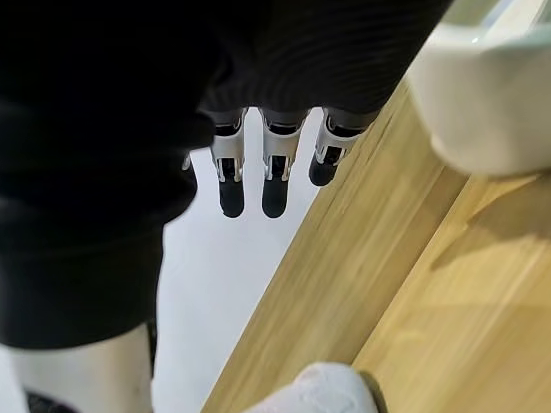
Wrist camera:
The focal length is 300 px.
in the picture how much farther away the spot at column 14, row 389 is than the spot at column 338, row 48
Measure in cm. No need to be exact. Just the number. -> 27
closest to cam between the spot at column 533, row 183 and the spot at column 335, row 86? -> spot at column 335, row 86
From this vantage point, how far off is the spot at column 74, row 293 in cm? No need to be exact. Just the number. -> 5
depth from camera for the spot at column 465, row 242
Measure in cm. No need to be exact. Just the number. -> 16
